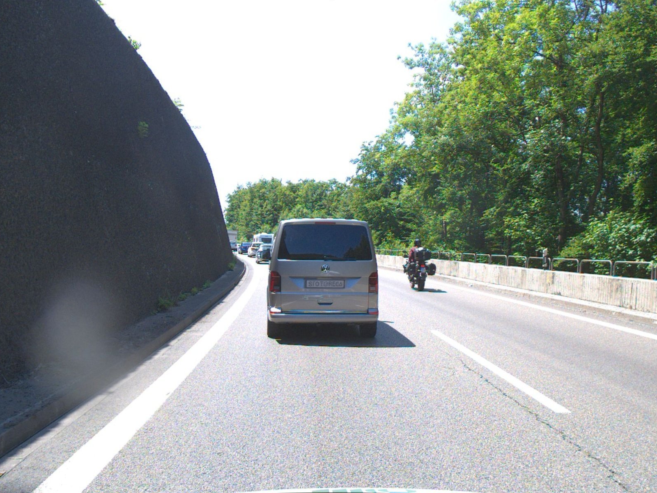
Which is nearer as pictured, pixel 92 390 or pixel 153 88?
pixel 92 390

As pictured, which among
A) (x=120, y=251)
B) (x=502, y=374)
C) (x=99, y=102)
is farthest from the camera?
(x=99, y=102)

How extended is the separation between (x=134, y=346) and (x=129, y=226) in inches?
160

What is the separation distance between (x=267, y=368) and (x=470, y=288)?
17.8 m

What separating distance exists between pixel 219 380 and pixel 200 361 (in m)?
1.39

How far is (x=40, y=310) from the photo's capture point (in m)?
7.66

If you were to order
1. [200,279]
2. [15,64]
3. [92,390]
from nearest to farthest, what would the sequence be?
[92,390], [15,64], [200,279]

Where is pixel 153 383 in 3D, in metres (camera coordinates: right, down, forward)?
(-1.93, 1.45, 7.35)

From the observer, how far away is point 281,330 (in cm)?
1066

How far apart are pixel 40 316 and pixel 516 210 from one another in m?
31.3

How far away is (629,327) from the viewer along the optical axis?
1337 centimetres

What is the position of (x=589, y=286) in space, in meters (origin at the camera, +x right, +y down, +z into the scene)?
(7.36, 1.08, 18.72)

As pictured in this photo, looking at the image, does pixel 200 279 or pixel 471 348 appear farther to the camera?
pixel 200 279

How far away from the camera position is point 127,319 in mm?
10953

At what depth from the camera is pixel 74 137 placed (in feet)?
34.9

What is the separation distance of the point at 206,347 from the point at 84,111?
4739mm

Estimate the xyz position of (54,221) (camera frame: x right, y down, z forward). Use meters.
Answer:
(-3.65, -0.32, 8.84)

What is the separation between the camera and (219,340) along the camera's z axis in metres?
10.7

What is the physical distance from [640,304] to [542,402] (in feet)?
35.2

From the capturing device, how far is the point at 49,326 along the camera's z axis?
7.87m

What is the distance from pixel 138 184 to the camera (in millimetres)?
14492

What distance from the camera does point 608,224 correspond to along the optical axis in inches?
995

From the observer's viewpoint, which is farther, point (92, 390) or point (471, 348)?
point (471, 348)
